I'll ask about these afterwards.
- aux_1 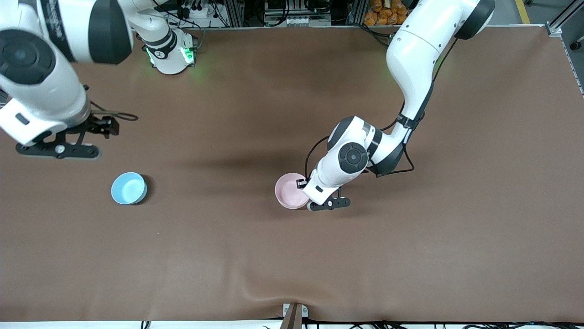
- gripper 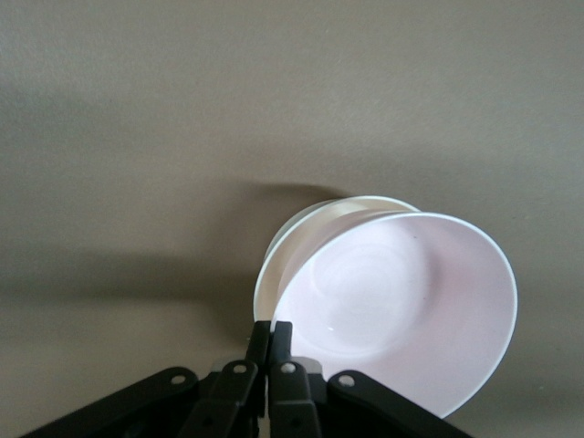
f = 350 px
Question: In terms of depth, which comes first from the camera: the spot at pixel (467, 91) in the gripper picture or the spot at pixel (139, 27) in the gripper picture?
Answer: the spot at pixel (139, 27) in the gripper picture

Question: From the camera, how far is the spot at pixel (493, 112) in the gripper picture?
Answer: 23.1 centimetres

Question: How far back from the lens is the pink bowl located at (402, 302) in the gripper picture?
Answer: 20.3 centimetres

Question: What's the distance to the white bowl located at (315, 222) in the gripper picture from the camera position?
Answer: 21.0 centimetres

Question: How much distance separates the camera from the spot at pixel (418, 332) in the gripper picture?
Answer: 20.3 centimetres

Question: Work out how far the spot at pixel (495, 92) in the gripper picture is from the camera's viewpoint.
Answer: 22.8 centimetres

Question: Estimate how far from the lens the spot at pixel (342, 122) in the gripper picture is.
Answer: 21.2 centimetres

